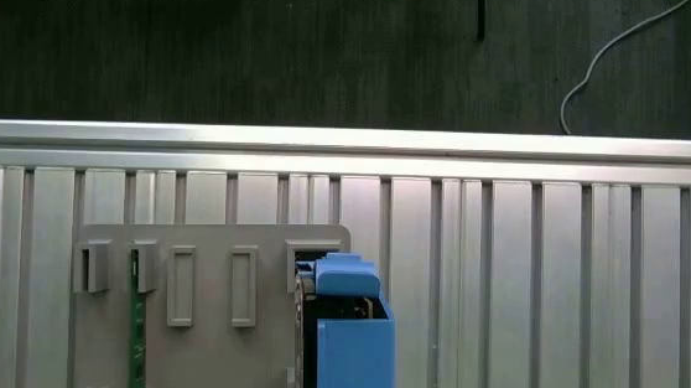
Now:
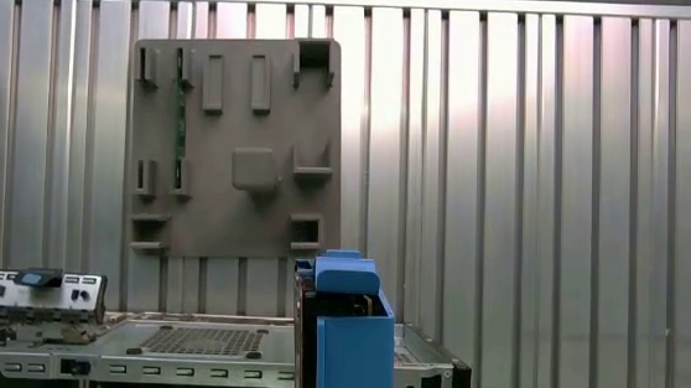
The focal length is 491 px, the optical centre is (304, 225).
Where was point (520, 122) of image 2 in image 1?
[584, 328]
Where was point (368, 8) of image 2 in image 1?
[386, 178]
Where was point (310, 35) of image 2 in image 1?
[309, 219]
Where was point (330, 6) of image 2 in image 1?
[335, 176]
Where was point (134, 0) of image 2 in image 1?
[78, 169]
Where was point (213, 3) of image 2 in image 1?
[182, 172]
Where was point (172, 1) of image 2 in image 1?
[129, 170]
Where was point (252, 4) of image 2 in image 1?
[233, 174]
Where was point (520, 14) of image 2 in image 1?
[585, 185]
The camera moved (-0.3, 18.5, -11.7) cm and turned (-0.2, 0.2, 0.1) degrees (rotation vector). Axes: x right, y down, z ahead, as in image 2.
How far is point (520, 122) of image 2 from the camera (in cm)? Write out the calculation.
Match in image 1: (584, 328)
Lens distortion: small
Corrected for the turn = (584, 328) rotated by (0.2, -0.2, -0.1) degrees = (582, 326)
Parallax in y = 326 - 122 = 204 px
Pixels from centre = 326 - 225 = 101 px
Depth = (focal length * move down - pixels from centre * move ahead) / parallax = (491 * 18.5 - 101 * (-11.7)) / 204 = (9083.5 - (-1181.7)) / 204 = 10265.2 / 204 = 50.3 cm
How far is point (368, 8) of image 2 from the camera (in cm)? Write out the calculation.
Match in image 1: (386, 178)
Lens distortion: small
Corrected for the turn = (386, 178) rotated by (0.2, -0.2, -0.1) degrees = (384, 176)
Parallax in y = 176 - 8 = 168 px
Pixels from centre = 176 - 225 = -49 px
Depth = (focal length * move down - pixels from centre * move ahead) / parallax = (491 * 18.5 - (-49) * (-11.7)) / 168 = (9083.5 - 573.3) / 168 = 8510.2 / 168 = 50.7 cm
